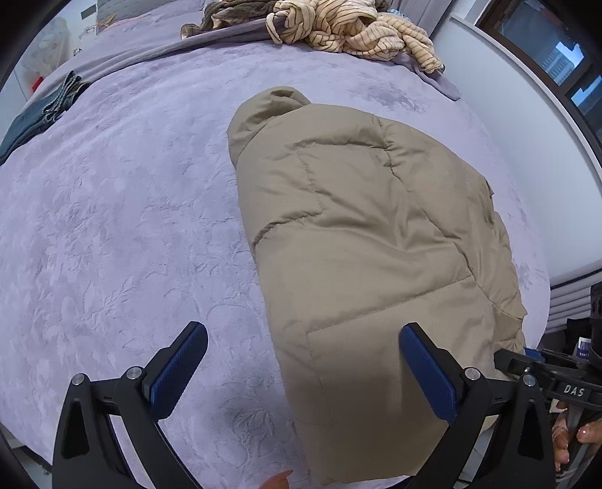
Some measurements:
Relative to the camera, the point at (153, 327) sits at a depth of 19.1 centimeters.
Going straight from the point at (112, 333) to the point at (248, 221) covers 19.8 centimeters.
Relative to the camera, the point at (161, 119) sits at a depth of 28.3 centimeters.
